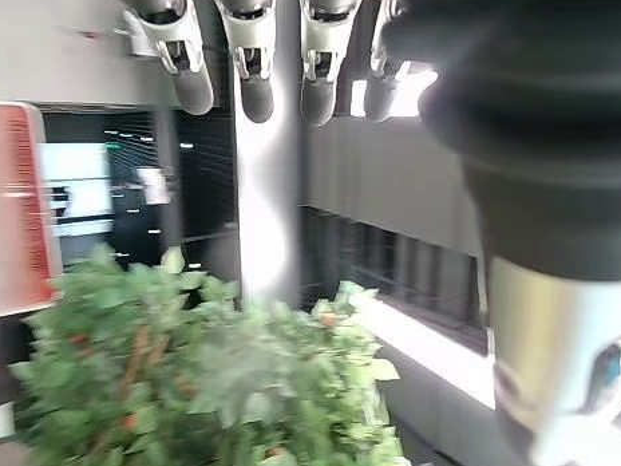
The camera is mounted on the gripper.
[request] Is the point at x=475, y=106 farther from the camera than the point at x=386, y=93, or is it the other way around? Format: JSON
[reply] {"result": "point at x=386, y=93"}
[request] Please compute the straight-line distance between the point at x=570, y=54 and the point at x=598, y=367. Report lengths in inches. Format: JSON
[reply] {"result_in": 2.9}
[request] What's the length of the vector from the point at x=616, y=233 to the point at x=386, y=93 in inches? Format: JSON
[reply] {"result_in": 4.1}
